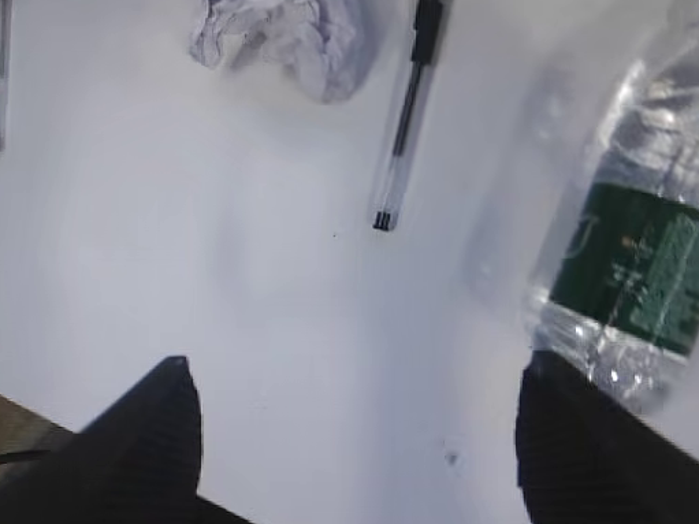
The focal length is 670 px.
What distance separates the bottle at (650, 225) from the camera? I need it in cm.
25.9
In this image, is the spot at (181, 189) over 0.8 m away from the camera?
No
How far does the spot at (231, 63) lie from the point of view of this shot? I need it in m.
0.339
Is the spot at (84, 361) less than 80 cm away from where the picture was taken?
Yes
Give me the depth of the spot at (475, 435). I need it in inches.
12.9
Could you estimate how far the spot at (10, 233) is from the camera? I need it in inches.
14.2
